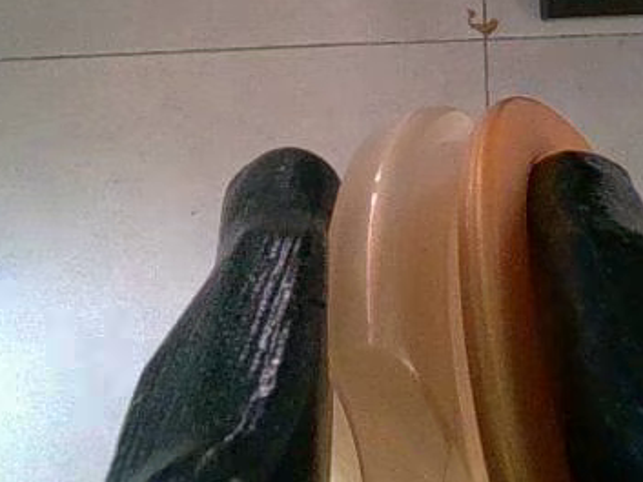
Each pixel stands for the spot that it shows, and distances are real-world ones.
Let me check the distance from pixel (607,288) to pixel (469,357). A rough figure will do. 16 millimeters
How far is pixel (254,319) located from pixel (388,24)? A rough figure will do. 607 millimeters
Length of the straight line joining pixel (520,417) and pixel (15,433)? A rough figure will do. 713 millimeters
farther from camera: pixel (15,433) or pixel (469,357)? pixel (15,433)
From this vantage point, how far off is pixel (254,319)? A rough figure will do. 66 millimeters
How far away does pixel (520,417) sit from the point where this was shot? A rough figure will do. 70 millimeters
